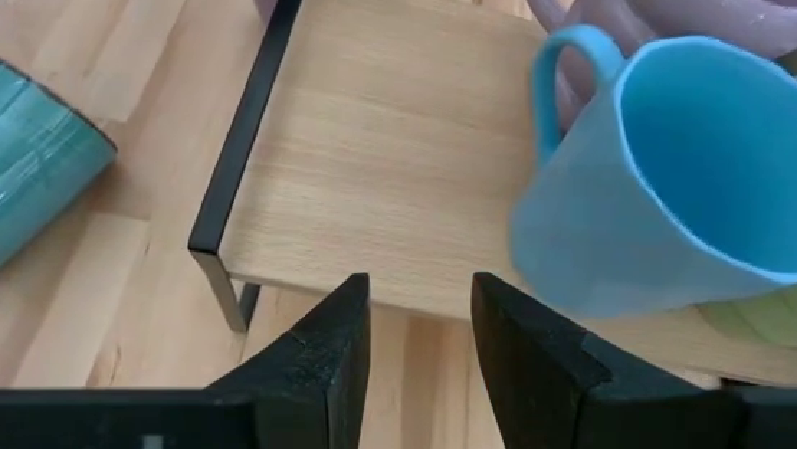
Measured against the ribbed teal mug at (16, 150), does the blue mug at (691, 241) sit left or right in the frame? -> right
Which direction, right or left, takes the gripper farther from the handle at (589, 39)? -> left
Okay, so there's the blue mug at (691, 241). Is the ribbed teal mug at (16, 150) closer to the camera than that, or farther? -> farther
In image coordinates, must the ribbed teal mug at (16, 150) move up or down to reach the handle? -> up
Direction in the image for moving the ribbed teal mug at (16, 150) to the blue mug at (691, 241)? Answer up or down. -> down
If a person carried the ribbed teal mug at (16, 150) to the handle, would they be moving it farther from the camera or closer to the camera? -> closer
